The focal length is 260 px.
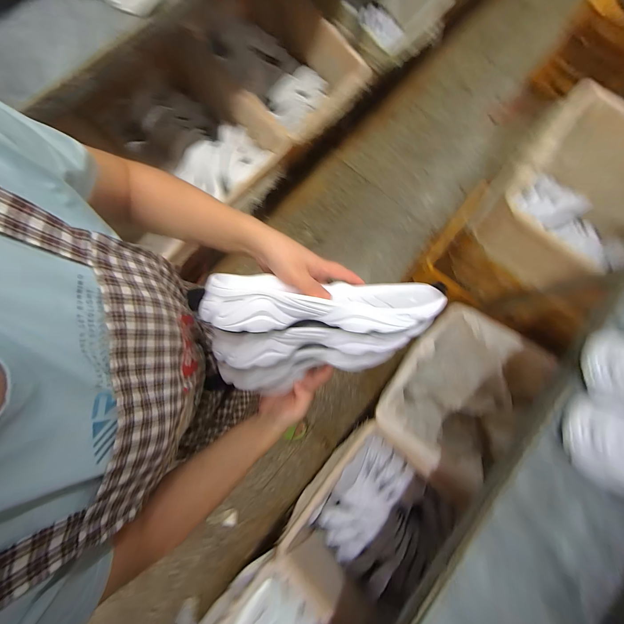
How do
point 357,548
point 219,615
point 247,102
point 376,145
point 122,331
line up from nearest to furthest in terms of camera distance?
point 122,331 < point 219,615 < point 357,548 < point 247,102 < point 376,145

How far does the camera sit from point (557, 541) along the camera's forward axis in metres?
0.356

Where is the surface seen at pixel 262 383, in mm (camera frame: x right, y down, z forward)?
(-65, 94, 350)

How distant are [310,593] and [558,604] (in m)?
0.576

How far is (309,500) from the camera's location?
0.802m

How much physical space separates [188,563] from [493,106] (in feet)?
9.925

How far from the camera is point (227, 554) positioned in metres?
1.154

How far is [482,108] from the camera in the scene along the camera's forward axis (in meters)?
1.716

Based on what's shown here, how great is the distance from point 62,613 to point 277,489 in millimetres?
1224

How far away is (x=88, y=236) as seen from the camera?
0.211 meters

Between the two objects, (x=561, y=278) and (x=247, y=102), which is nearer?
(x=561, y=278)

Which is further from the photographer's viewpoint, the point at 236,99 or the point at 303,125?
the point at 303,125

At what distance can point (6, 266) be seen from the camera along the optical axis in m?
0.164

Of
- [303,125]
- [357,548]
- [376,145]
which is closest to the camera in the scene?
[357,548]

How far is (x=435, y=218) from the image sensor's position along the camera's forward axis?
154.8cm

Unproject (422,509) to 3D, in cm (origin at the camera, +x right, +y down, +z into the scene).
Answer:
(42.9, 76.6, 102.9)

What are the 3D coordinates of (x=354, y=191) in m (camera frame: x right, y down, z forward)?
(0.254, -0.723, 1.586)

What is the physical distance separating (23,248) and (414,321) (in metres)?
0.319

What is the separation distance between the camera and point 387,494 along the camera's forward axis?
2.975 ft

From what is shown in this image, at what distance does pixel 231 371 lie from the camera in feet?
1.146

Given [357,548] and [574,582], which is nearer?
[574,582]

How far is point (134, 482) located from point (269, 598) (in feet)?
2.742

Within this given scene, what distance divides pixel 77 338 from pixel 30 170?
0.417ft
